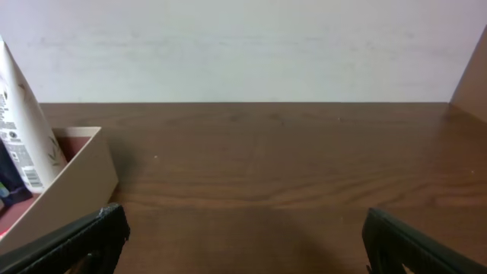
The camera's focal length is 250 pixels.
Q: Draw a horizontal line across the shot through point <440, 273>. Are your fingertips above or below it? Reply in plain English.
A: The fingertips appear above point <440, 273> in the shot.
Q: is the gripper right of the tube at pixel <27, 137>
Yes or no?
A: Yes.
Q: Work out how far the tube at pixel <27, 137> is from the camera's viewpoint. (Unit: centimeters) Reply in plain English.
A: From the viewpoint of this photo, the tube at pixel <27, 137> is 26.7 centimeters away.
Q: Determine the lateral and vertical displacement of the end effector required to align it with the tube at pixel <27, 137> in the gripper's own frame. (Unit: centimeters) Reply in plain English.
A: To line the gripper up with the tube at pixel <27, 137> in its own frame, it should move 23.4 centimeters left and 4.1 centimeters down.
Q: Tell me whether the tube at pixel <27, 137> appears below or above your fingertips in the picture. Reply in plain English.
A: The tube at pixel <27, 137> appears above the fingertips in the picture.
